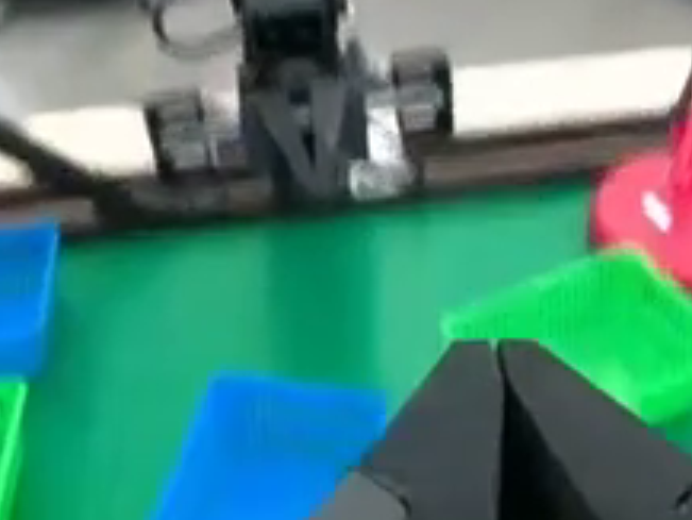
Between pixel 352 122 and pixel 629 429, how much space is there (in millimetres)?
541

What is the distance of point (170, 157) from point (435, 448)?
22.78 inches

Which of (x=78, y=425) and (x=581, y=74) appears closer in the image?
(x=78, y=425)

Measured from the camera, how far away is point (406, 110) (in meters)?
0.643

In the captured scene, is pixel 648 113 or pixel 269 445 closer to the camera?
pixel 269 445

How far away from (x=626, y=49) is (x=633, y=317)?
6.724 feet

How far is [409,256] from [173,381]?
203mm

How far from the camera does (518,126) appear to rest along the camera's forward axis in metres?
0.893

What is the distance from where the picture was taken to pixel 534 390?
9.1 cm

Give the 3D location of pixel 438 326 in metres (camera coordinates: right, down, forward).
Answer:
(0.067, 0.047, 0.743)

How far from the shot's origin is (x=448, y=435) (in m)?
0.081

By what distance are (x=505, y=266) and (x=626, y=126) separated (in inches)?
7.76

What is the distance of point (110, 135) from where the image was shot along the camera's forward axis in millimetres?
939

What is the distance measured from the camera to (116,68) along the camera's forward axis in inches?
102.11

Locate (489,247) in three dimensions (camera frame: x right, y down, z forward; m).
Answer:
(0.112, -0.011, 0.802)

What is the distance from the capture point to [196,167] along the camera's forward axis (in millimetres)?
647

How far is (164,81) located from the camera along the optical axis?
252.5cm

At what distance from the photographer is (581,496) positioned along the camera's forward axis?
72mm

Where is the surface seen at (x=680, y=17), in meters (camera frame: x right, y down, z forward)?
(0.901, -0.652, 2.705)

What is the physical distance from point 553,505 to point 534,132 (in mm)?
825

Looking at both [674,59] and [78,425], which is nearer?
[78,425]
